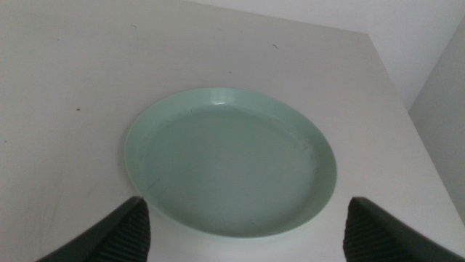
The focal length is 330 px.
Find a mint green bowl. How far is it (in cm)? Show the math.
Pixel: (229, 156)
Endpoints: (126, 162), (335, 162)
Size in the image = 335 − 126 = 209 px
Actual size ≈ 18.9 cm
Distance = focal length × actual size / size in the image = 330 × 18.9 / 209 = 29.8 cm
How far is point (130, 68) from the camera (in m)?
0.40
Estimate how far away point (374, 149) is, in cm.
35.9
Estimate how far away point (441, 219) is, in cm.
29.9
